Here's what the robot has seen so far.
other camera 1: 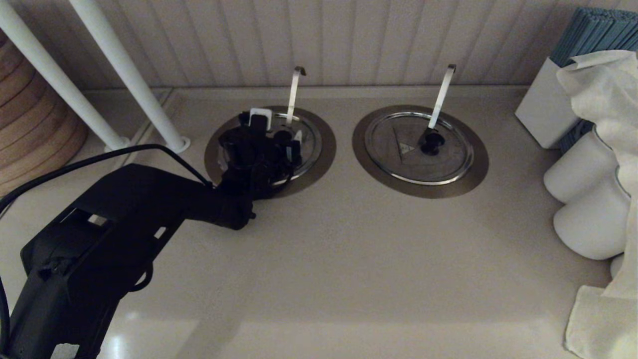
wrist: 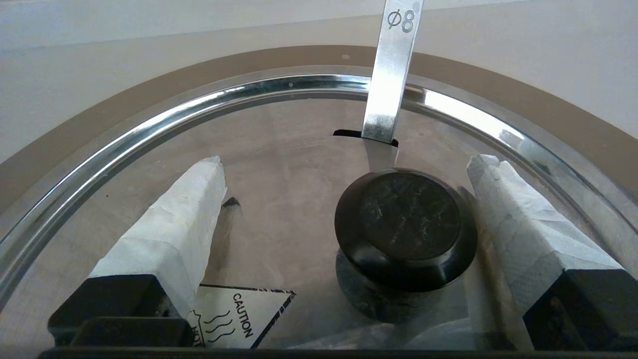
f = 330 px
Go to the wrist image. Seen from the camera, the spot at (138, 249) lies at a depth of 3.5 inches.
